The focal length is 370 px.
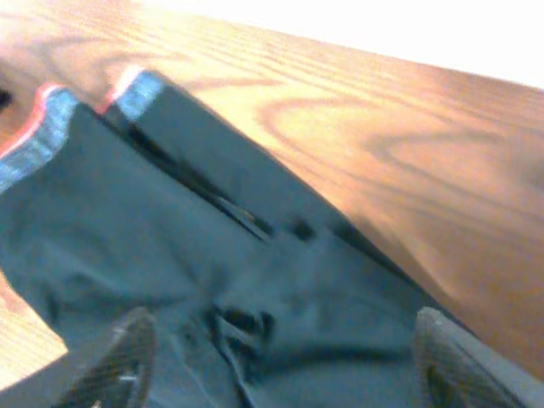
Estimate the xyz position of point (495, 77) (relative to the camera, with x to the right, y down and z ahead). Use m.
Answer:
(0.202, -0.114, 0.322)

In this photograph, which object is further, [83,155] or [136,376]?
[83,155]

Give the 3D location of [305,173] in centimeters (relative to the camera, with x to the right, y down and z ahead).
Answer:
(2.9, -2.6, 31.8)

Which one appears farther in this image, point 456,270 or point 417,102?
point 417,102

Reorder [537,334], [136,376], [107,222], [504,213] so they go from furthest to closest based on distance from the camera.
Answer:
[107,222]
[504,213]
[537,334]
[136,376]

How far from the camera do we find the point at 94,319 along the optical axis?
0.917 ft

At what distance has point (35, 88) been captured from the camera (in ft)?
1.341

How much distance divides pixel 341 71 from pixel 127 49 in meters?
0.239

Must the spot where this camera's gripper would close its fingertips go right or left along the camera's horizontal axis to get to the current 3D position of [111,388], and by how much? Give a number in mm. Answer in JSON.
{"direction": "left", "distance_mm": 28}

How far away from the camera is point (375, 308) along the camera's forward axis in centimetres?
24.3

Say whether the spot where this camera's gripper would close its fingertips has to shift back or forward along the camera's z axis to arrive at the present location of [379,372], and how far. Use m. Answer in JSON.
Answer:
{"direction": "forward", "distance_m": 0.136}

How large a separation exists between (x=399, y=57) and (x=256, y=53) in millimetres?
143

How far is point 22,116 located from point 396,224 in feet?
1.295

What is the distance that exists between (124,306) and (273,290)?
115mm

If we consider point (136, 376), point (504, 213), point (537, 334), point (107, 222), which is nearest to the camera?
point (136, 376)

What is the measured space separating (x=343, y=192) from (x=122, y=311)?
7.72 inches

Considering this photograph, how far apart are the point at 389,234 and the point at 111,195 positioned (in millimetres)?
233

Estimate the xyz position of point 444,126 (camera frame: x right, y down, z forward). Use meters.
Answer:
(0.151, -0.068, 0.315)

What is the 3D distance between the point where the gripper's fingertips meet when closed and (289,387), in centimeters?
15.7

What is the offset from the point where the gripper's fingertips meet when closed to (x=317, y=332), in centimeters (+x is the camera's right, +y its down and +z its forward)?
(2.8, 5.2, 15.2)

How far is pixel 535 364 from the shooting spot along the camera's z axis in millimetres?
237

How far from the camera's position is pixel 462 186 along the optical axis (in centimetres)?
29.2

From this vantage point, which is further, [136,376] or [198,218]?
[198,218]

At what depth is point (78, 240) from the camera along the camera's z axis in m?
0.304

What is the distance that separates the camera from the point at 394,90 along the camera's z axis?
1.103 feet

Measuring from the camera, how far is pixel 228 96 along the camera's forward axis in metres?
0.363

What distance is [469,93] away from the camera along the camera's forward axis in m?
0.323
